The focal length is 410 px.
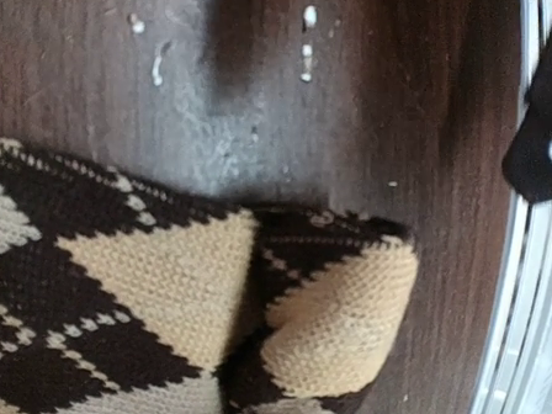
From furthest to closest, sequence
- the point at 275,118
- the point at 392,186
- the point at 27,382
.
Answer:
the point at 392,186 → the point at 275,118 → the point at 27,382

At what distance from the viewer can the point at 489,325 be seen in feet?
0.539

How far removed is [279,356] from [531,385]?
0.243m

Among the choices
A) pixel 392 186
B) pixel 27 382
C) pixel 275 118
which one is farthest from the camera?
pixel 392 186

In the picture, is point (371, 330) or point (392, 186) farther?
point (392, 186)

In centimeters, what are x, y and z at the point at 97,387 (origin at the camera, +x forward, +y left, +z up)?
(7.1, 3.5, -3.5)

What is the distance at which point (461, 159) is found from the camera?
124mm

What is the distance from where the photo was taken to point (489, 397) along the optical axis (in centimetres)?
19.0

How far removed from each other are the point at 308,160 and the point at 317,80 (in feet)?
0.059

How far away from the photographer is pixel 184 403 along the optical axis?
0.260ft

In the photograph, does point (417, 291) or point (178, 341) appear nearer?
point (178, 341)

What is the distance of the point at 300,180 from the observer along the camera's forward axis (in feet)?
0.301

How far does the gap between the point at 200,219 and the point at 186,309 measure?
17mm

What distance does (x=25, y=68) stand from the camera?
0.188 feet

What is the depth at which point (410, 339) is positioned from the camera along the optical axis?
0.427ft

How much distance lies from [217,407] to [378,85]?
3.34 inches

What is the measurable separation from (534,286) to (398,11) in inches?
6.44

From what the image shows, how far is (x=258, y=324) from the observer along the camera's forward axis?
8.4cm

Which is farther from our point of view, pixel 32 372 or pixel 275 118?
pixel 275 118

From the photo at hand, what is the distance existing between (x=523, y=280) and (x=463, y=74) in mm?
113

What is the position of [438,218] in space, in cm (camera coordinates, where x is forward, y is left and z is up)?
(12.3, -5.1, -0.4)

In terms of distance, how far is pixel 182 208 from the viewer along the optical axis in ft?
0.238

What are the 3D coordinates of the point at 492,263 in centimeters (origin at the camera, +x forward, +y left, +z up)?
(15.1, -8.7, -2.3)
